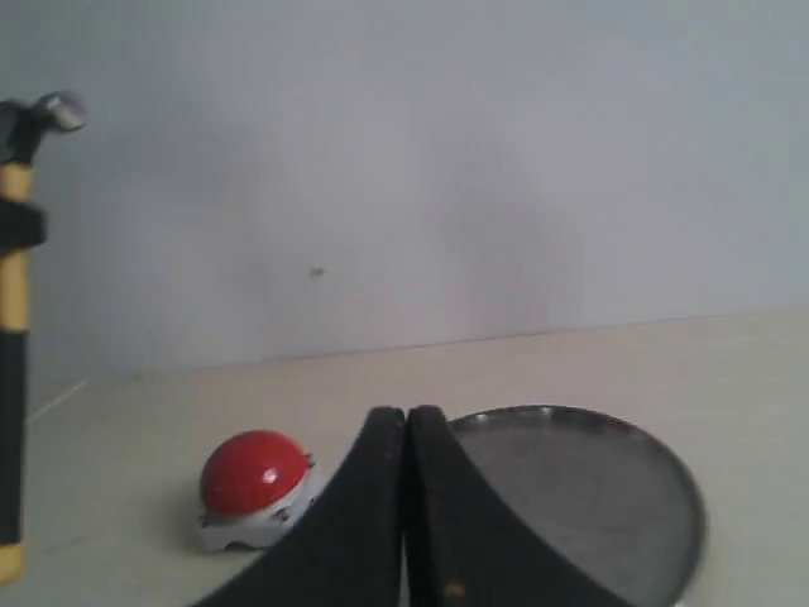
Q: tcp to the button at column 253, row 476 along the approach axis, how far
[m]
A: Estimated 0.307 m.
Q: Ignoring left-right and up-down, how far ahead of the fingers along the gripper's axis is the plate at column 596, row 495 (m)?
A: Close to 0.284 m.
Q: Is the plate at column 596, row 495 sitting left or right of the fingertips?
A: Right, no doubt.
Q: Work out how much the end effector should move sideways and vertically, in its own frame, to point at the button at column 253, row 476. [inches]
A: It's 4.5 in to the left and 9.5 in down in the gripper's frame.
